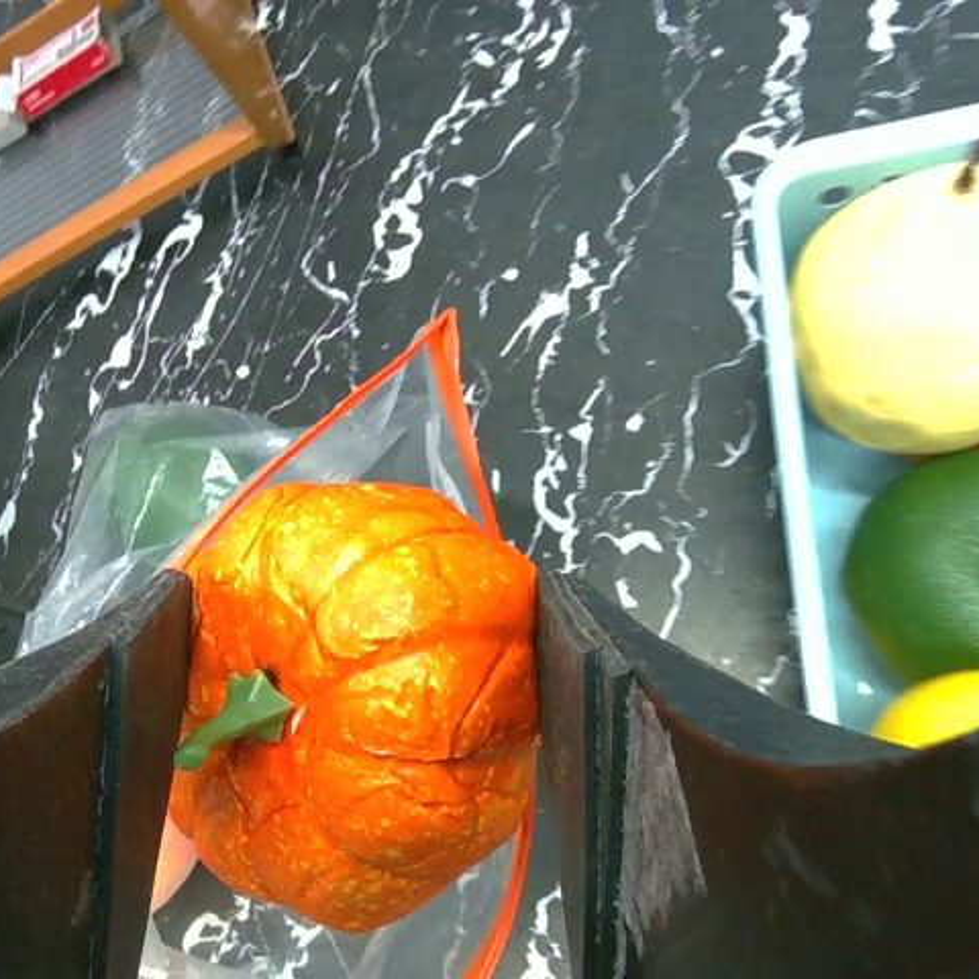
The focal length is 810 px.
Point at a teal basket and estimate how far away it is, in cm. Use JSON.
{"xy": [776, 368], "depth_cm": 21.9}
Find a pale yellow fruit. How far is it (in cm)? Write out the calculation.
Position in the image: (924, 306)
Edges: (928, 168), (928, 453)
Apparent span = 453 - 168 = 285 px
Real span ≈ 7.6 cm
Distance = focal length * real span / apparent span = 810 * 7.6 / 285 = 21.6 cm
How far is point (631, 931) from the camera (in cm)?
9.8
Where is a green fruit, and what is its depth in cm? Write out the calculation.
Position in the image: (965, 561)
Edges: (953, 455), (953, 672)
Apparent span = 672 - 455 = 217 px
Real span ≈ 6.2 cm
Distance = focal length * real span / apparent span = 810 * 6.2 / 217 = 23.1 cm
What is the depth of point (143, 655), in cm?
11.3
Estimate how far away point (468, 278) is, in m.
0.360
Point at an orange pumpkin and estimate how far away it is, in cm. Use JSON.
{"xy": [355, 696], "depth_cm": 12.2}
